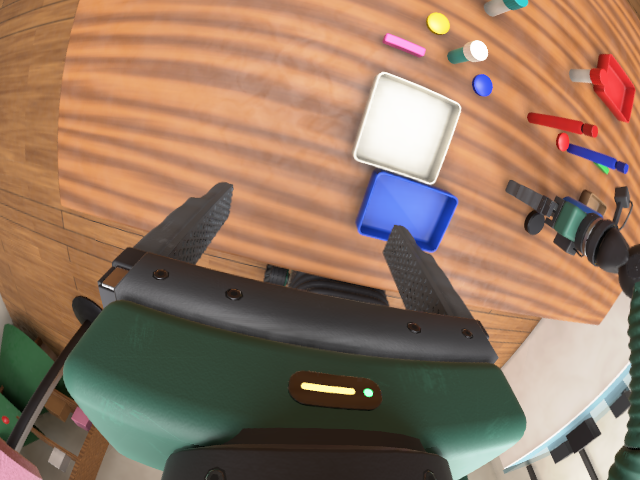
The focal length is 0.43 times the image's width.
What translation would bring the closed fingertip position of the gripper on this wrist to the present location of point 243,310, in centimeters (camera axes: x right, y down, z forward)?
(-1.3, 3.0, -12.2)

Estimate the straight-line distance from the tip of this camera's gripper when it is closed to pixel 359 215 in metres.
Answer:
0.240

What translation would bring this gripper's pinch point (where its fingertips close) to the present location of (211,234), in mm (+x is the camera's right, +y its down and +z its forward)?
(-54, 11, -41)

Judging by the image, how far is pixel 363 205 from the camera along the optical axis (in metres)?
0.405

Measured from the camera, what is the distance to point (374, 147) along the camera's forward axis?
38.2 centimetres

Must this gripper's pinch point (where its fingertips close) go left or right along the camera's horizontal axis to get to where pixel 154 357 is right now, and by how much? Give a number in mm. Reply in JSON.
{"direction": "left", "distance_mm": 26}

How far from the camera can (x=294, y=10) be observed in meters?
0.291

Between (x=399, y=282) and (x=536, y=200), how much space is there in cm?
34.1

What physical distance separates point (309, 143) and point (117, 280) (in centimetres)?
35.1

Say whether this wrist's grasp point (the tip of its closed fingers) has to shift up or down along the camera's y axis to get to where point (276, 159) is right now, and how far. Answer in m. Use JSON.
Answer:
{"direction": "up", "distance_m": 0.104}

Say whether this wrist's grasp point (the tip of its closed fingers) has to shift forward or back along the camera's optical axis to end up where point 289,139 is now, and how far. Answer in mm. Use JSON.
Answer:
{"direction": "forward", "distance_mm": 193}

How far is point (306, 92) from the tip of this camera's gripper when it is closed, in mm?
252

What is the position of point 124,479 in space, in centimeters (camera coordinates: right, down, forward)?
(-211.1, 258.6, 164.0)

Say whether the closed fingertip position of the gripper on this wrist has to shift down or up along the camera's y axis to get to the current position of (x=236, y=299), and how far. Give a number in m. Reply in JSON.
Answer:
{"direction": "down", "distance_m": 0.028}

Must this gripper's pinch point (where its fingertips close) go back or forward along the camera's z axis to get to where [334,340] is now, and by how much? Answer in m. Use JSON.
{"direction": "back", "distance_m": 0.123}

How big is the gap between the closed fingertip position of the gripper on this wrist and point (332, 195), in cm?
24.1

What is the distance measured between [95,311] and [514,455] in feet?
11.296

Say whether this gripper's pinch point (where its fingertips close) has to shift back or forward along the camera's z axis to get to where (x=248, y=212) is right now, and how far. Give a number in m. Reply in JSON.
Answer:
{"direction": "forward", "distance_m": 0.243}

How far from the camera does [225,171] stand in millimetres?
397

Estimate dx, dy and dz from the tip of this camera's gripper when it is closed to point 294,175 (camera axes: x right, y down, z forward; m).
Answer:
(-0.032, -0.082, 0.218)
